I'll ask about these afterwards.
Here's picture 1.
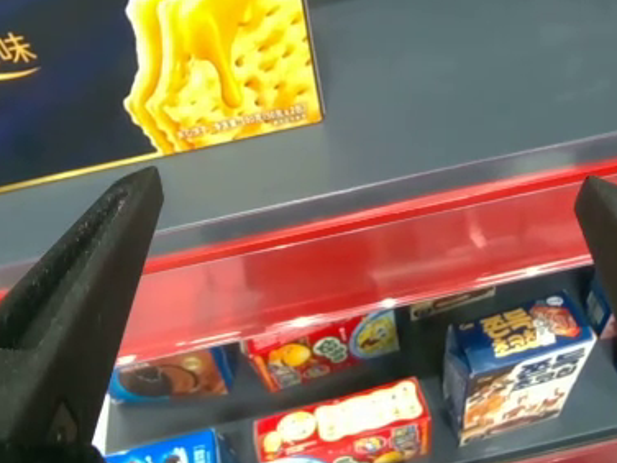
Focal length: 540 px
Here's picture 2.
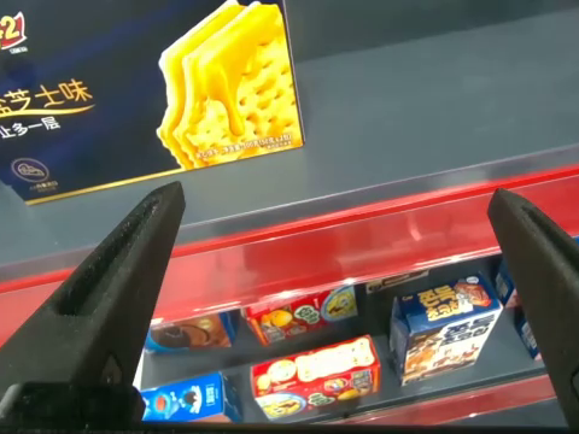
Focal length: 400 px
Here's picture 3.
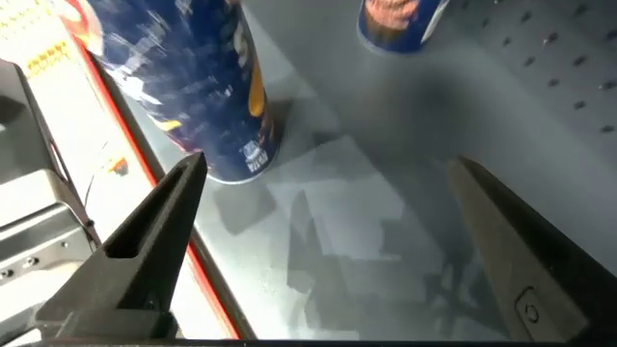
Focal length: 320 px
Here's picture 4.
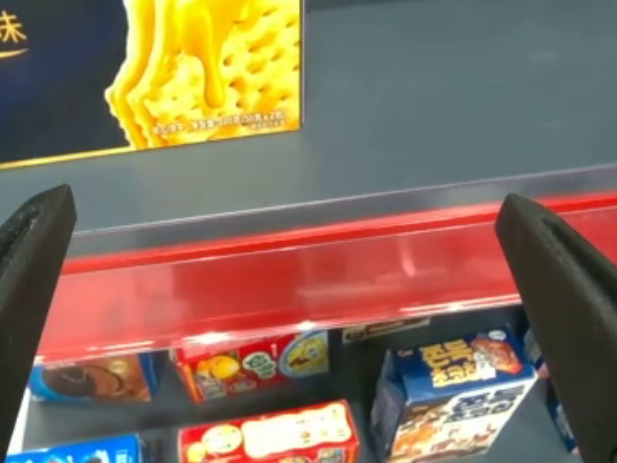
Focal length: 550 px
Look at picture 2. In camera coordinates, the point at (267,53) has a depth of 0.178 m.
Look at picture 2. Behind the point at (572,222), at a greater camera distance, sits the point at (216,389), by 0.230 m.
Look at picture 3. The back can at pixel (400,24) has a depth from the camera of 0.248 m.
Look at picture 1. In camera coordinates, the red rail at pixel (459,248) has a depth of 0.213 m.
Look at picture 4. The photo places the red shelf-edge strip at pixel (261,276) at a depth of 0.206 m.
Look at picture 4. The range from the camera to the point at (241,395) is 0.540 m.
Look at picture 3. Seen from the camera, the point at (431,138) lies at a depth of 0.260 m.
